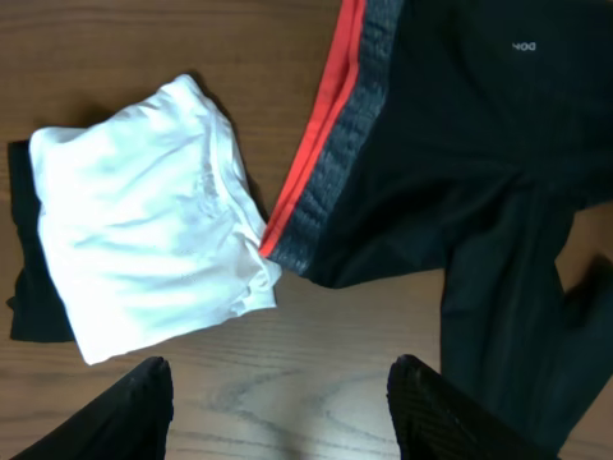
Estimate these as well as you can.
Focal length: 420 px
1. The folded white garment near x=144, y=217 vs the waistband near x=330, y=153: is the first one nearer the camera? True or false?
true
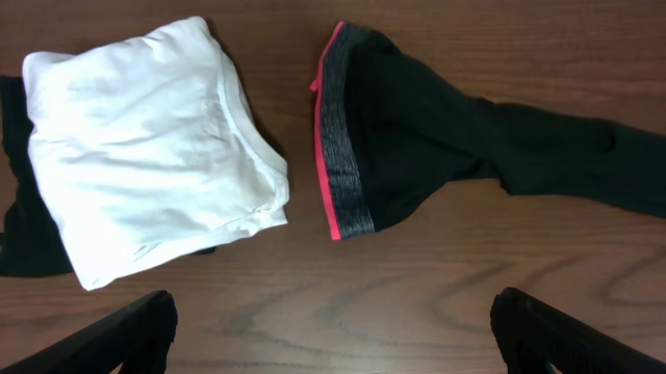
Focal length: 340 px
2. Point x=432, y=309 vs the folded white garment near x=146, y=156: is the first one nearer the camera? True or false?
false
